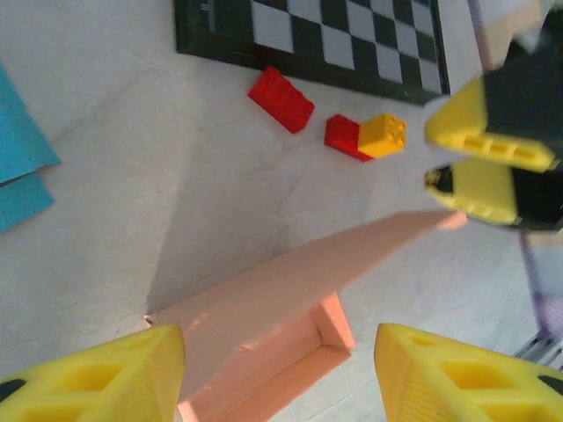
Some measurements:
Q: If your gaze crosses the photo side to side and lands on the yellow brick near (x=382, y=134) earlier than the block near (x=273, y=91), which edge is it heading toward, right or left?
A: Left
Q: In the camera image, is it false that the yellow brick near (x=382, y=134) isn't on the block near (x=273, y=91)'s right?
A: Yes
